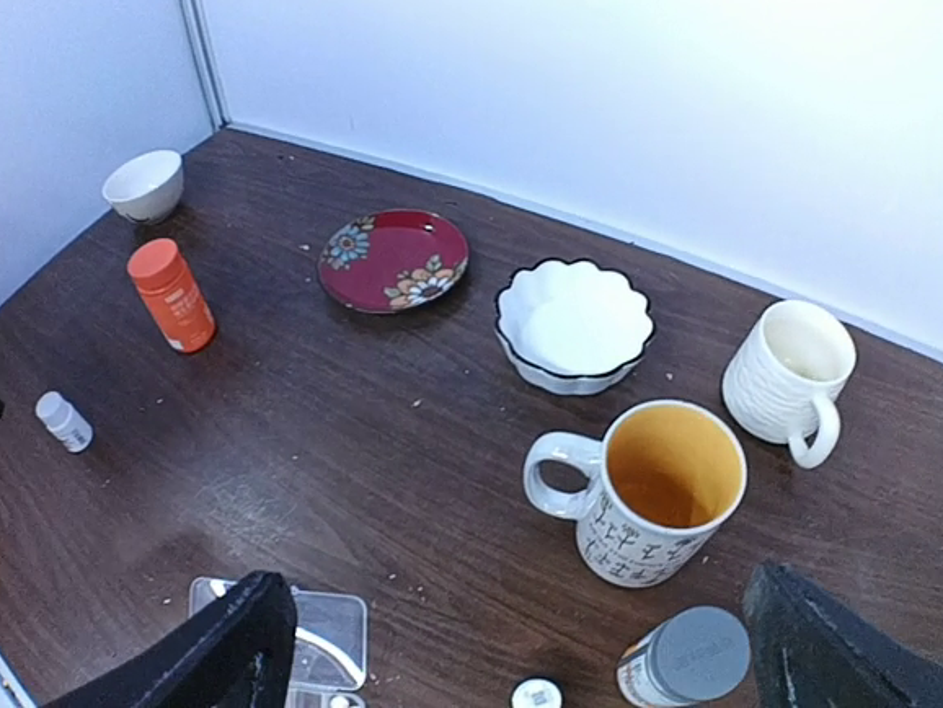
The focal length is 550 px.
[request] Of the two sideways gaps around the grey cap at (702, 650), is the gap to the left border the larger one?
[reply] Yes.
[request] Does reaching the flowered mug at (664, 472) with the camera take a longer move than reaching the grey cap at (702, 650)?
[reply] Yes.
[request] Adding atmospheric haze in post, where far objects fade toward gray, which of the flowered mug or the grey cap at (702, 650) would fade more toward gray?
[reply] The flowered mug.
